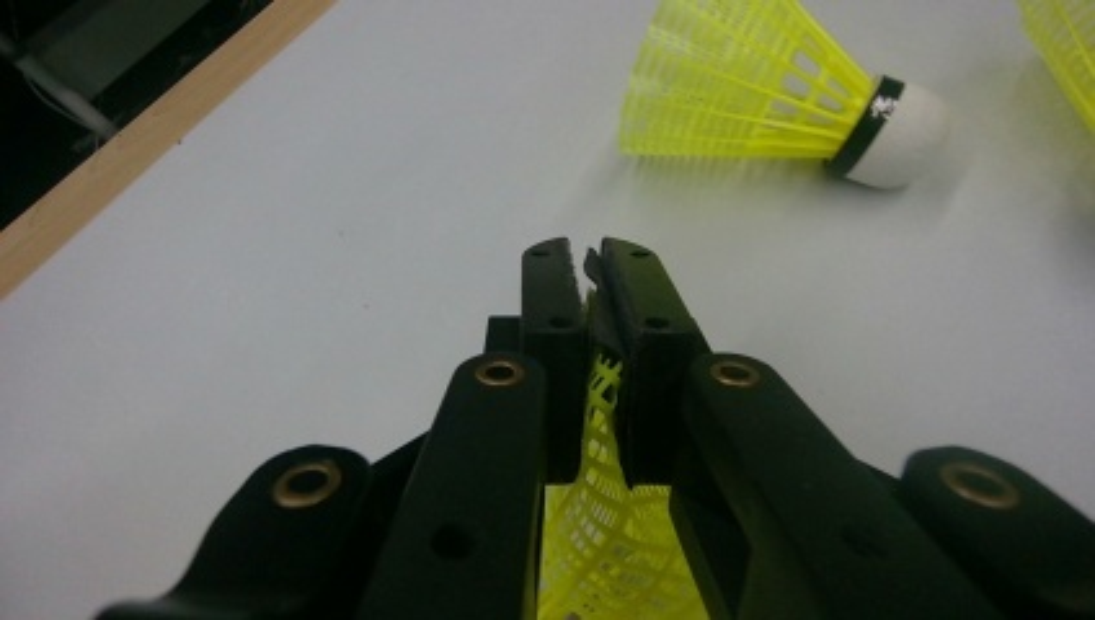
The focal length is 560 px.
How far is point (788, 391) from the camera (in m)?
0.074
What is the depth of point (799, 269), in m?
0.152
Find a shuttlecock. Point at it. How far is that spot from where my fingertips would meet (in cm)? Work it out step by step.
Where the fingertips would meet: at (572, 286), depth ≈ 10.8 cm
Shuttlecock: at (747, 89), depth ≈ 14.2 cm
Ahead = object depth − fingertip depth = 14.2 − 10.8 = 3.4 cm
Right of the fingertips ≈ 4.6 cm
Down from the fingertips ≈ -5.2 cm
Total distance = √(ahead² + right² + down²) = √(3.4² + 4.6² + (-5.2)²) = 7.7 cm
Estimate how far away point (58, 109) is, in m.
1.214
